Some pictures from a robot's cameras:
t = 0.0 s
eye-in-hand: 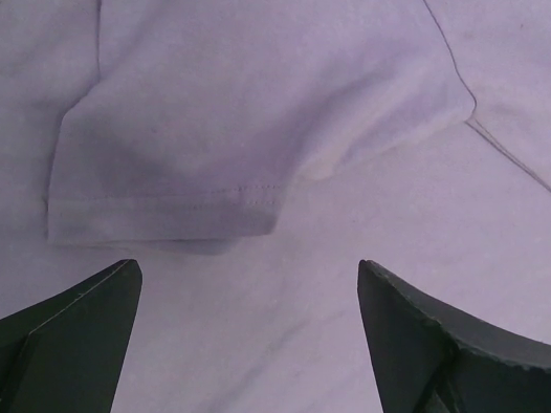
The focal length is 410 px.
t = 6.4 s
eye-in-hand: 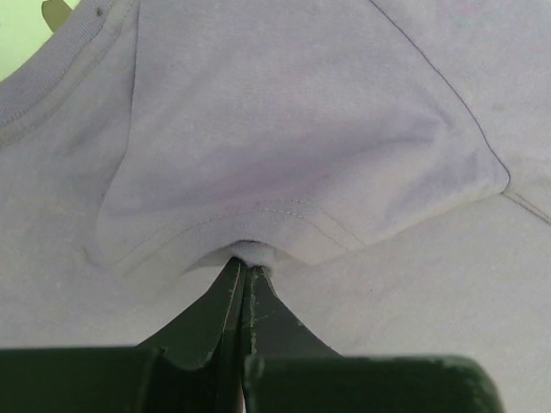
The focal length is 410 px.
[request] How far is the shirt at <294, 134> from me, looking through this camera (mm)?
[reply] 206 mm
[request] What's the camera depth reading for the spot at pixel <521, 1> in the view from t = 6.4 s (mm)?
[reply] 209 mm
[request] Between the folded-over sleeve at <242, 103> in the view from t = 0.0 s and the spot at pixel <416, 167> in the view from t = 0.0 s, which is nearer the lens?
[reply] the folded-over sleeve at <242, 103> in the view from t = 0.0 s
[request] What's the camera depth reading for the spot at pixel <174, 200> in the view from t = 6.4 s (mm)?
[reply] 201 mm
